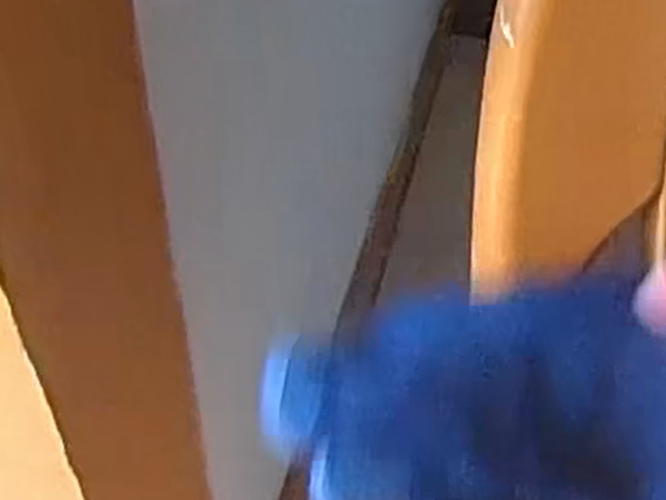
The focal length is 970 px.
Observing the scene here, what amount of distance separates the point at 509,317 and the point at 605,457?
0.168 ft

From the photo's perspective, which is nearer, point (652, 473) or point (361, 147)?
point (652, 473)

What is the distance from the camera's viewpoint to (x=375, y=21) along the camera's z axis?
1.491 m

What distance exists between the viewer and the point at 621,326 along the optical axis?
284 millimetres

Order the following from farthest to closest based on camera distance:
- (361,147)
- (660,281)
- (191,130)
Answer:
(361,147)
(191,130)
(660,281)

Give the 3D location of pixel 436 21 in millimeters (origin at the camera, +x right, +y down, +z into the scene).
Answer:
(160, -352, 1485)

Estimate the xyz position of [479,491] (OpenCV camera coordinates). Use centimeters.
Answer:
(4.5, 7.3, 29.2)

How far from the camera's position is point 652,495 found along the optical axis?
29.3 centimetres

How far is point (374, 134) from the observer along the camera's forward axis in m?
1.470

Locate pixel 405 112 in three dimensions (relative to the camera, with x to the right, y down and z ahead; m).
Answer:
(0.111, -0.210, 1.476)

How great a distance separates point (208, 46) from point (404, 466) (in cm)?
118.1

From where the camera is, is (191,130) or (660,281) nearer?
(660,281)

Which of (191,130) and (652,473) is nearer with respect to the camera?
(652,473)

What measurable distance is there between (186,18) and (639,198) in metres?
1.152

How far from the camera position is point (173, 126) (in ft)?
4.125

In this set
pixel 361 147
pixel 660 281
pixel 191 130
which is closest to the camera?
pixel 660 281

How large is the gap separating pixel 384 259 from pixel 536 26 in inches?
40.30

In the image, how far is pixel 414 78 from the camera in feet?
4.868

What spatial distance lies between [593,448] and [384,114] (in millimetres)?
1216

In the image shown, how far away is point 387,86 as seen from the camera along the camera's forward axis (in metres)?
1.493

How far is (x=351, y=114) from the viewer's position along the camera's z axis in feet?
4.894

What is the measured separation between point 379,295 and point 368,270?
0.058m

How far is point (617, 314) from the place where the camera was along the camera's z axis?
0.286 metres
